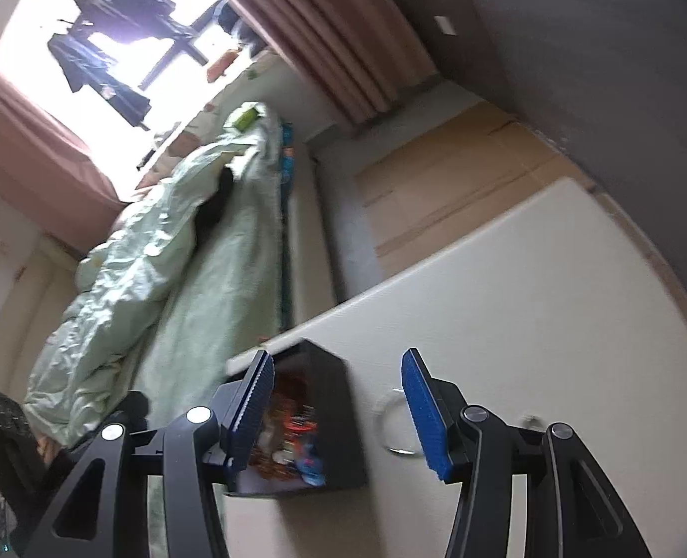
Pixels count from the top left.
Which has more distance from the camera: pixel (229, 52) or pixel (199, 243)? pixel (229, 52)
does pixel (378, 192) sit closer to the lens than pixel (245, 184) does no
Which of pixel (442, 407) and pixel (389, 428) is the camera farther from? pixel (389, 428)
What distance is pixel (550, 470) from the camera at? about 2.1 in
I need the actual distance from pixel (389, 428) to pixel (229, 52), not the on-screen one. about 93.2 in
